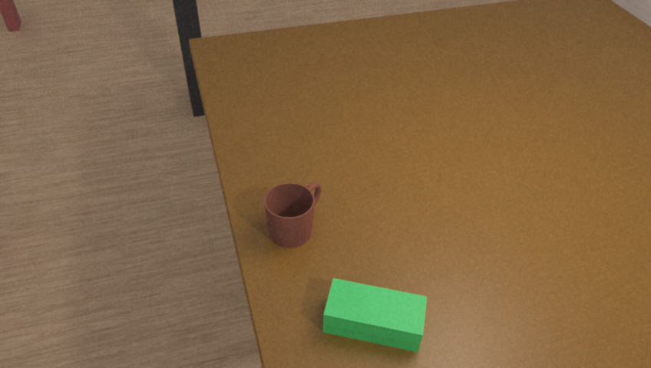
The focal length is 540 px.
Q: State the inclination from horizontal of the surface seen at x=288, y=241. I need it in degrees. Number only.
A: 86
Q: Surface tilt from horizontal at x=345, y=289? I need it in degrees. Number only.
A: 0
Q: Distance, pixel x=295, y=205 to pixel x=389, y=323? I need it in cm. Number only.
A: 25.3
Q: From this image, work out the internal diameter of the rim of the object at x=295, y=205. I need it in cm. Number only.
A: 7.0
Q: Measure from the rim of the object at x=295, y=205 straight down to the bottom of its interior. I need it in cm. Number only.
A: 6.7
